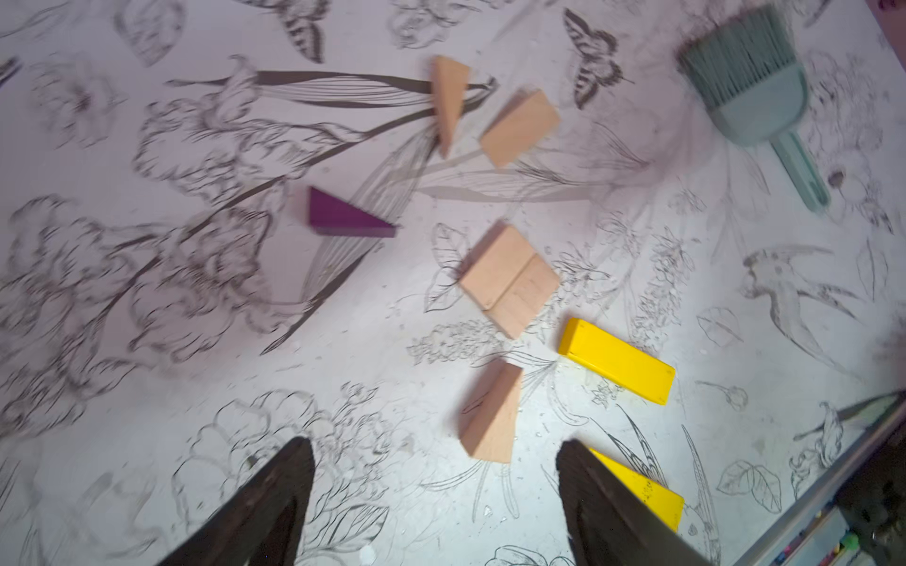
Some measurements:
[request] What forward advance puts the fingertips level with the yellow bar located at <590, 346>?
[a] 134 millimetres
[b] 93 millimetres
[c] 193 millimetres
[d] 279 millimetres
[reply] [a]
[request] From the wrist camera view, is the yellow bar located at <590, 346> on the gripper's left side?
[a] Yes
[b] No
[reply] [b]
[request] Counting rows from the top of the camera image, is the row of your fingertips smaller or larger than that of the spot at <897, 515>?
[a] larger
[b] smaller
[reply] [b]
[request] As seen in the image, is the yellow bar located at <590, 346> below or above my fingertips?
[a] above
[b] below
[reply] [a]
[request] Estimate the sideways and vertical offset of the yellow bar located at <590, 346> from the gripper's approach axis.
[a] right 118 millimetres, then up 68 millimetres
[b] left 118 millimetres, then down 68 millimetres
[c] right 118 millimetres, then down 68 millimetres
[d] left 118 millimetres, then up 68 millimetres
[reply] [c]
